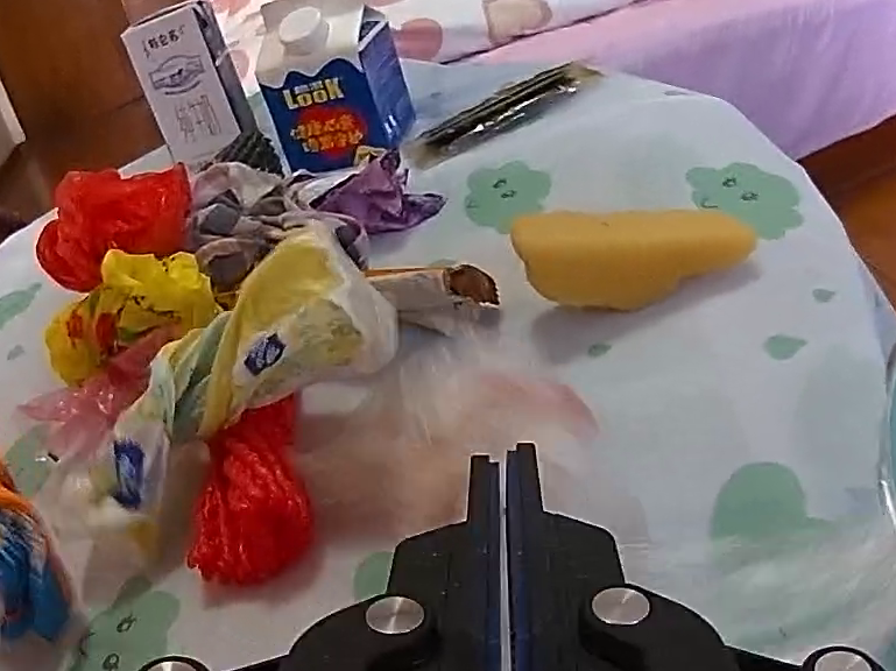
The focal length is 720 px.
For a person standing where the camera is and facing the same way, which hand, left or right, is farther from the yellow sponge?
left
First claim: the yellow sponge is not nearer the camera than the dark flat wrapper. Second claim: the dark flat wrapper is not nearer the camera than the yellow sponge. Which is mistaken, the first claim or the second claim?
the first claim
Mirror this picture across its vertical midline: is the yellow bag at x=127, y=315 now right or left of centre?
right
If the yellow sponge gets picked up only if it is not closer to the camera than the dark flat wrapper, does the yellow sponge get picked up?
no
